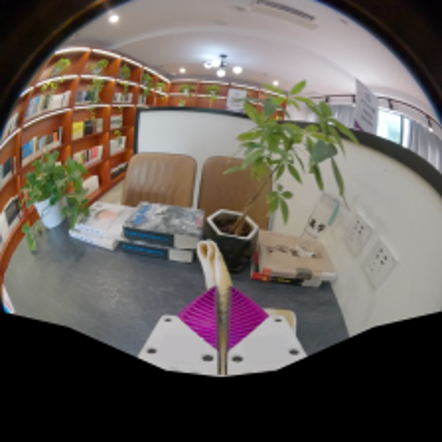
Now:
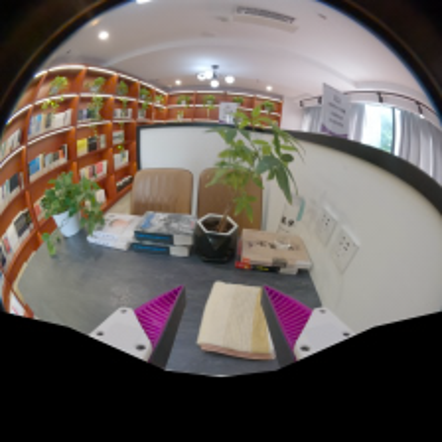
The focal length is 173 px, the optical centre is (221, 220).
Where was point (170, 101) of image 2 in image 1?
[172, 89]
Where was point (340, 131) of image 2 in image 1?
[370, 130]
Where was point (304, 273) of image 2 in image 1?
[326, 285]
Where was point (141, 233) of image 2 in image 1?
[132, 230]
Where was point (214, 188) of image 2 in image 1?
[219, 179]
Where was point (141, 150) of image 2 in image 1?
[139, 135]
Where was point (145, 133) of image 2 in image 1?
[145, 115]
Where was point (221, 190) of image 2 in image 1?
[227, 182]
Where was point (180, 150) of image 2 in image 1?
[182, 136]
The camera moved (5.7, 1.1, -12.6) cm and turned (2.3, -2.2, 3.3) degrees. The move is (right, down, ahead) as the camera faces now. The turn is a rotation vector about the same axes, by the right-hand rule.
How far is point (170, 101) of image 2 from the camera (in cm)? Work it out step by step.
Match in image 1: (172, 89)
Lens distortion: too large to triangulate
Estimated depth ≈ 382.9 cm
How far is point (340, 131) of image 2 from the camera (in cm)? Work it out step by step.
Match in image 1: (370, 130)
Lens distortion: too large to triangulate
Estimated depth ≈ 45.4 cm
